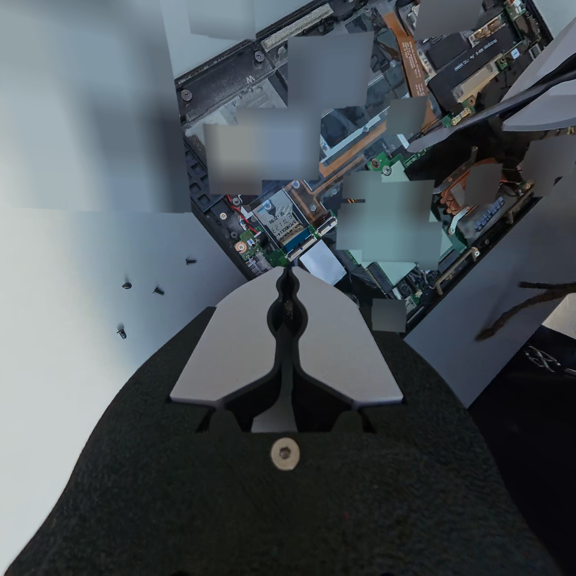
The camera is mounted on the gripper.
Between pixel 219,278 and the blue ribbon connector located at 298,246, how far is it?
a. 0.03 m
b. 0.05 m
b
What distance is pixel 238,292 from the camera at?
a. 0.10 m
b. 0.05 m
a
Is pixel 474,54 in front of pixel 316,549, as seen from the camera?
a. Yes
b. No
b
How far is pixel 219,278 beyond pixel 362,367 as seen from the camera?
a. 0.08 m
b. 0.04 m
a
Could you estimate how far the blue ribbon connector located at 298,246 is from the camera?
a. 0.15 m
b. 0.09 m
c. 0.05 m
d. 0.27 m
a
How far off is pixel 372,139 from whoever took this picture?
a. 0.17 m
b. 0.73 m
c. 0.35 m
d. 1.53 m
a
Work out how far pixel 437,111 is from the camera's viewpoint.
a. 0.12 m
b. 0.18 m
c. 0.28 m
b
